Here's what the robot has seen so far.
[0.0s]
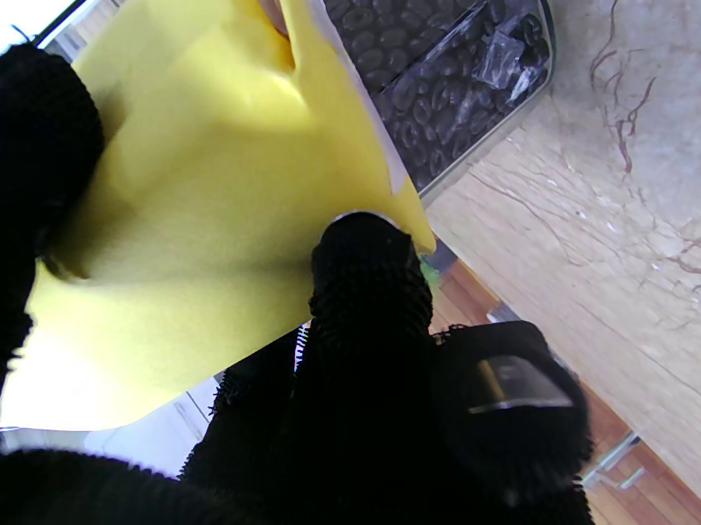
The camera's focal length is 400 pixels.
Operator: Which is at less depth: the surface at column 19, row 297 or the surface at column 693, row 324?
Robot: the surface at column 19, row 297
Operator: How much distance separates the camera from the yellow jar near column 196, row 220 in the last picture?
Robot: 0.083 m
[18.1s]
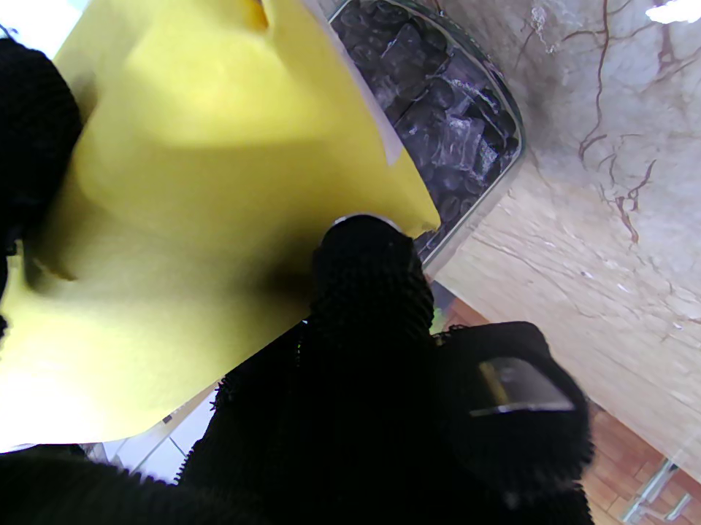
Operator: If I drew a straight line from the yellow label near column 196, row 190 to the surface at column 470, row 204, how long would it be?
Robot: 0.107 m
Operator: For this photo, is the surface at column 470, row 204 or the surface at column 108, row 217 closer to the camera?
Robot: the surface at column 108, row 217
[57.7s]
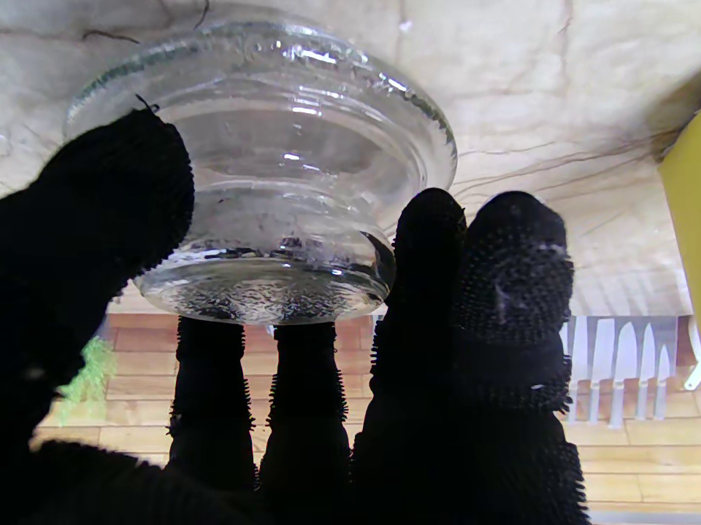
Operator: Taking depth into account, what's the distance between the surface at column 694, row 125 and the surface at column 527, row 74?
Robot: 0.054 m
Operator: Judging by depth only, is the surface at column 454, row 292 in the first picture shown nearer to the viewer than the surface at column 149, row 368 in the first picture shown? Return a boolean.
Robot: false
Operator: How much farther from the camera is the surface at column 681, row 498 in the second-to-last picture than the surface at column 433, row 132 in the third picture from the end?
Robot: 0.336 m
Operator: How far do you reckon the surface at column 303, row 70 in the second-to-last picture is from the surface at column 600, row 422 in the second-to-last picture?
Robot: 0.624 m
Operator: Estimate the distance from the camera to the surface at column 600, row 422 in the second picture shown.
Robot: 0.538 m
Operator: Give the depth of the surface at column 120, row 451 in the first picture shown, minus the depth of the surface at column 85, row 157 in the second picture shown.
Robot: 0.515 m
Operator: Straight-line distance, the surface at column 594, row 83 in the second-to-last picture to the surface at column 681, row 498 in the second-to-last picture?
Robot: 0.598 m
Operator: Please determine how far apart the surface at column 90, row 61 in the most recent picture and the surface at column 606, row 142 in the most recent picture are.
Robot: 0.141 m
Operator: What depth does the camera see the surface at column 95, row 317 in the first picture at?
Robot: 0.093 m
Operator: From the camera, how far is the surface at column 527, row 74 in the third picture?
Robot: 0.098 m
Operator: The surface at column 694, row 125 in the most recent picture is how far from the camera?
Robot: 0.114 m
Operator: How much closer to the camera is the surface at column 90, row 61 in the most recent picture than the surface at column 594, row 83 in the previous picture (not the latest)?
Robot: 0.046 m
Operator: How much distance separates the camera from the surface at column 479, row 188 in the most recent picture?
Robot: 0.152 m
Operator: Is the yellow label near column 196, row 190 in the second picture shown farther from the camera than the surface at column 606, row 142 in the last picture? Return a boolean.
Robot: false
